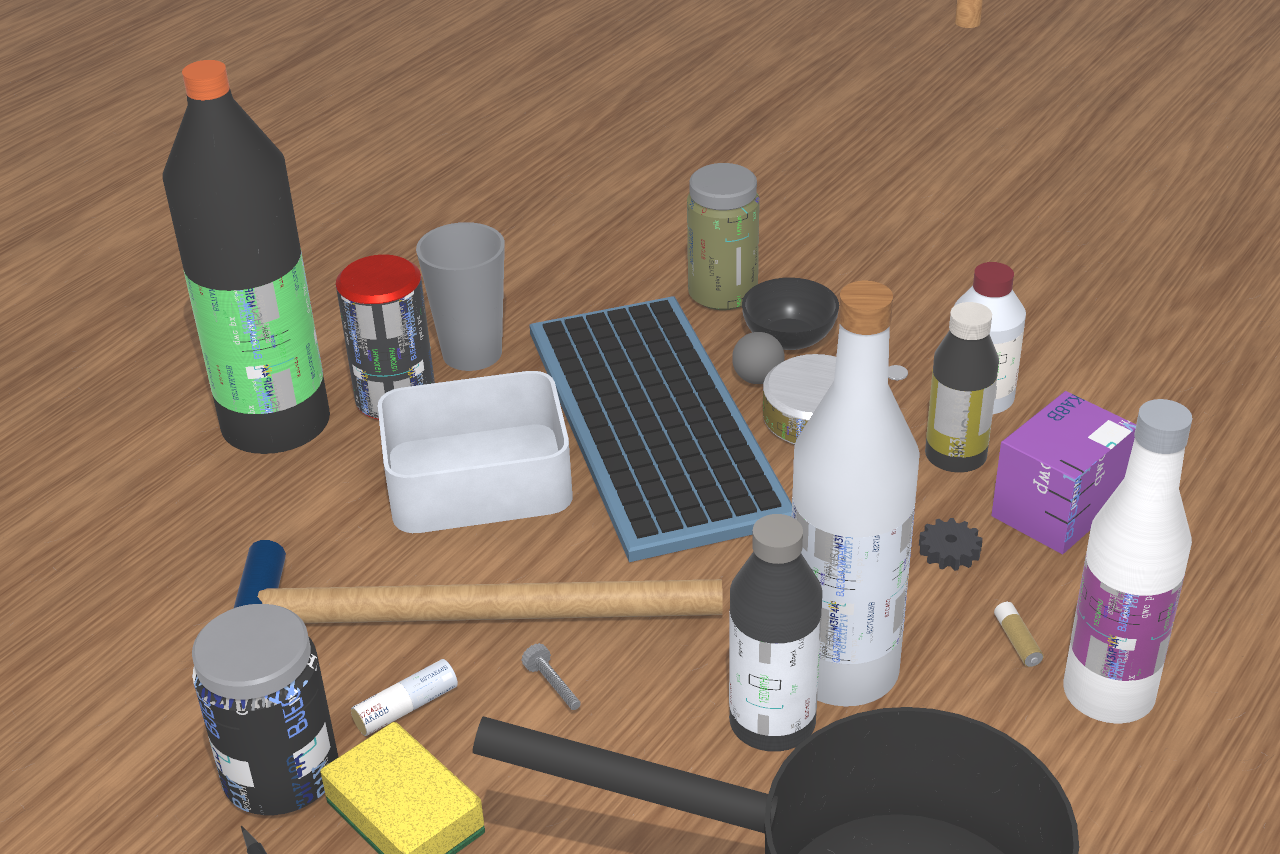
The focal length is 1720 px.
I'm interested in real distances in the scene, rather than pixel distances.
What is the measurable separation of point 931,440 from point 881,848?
377 millimetres

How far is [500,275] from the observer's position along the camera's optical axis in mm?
1398

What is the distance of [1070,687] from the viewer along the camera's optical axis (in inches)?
44.49

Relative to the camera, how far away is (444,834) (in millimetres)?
1035

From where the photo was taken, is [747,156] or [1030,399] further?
[747,156]

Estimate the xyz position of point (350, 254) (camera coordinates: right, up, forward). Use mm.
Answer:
(-267, 159, 1588)

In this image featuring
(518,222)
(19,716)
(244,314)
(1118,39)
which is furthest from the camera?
(1118,39)

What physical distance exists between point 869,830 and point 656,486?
13.30 inches

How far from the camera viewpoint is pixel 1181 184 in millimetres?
1642

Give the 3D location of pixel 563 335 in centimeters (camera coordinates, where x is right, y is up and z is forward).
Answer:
(-6.4, 7.7, 144.8)

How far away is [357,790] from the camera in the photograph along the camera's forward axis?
3.456ft

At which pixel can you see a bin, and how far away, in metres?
[475,438], 1.366 metres

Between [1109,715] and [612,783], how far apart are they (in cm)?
35.5

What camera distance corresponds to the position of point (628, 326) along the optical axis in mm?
1456

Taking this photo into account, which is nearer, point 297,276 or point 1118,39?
point 297,276

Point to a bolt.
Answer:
[540, 662]

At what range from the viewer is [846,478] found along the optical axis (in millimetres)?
1021

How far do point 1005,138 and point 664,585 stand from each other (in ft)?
2.44

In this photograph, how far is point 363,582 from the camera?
1244mm
